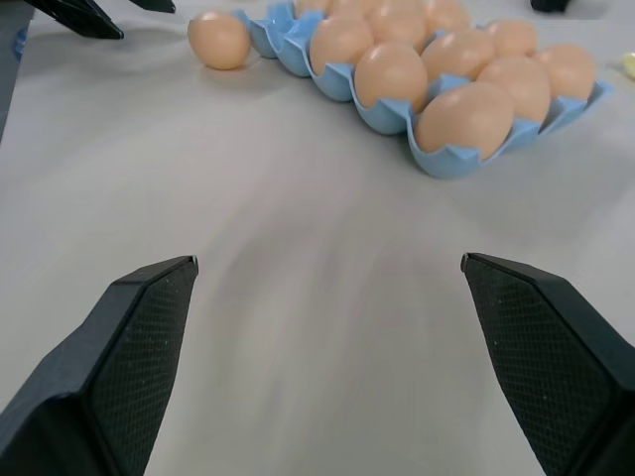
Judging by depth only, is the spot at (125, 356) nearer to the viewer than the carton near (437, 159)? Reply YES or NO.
YES
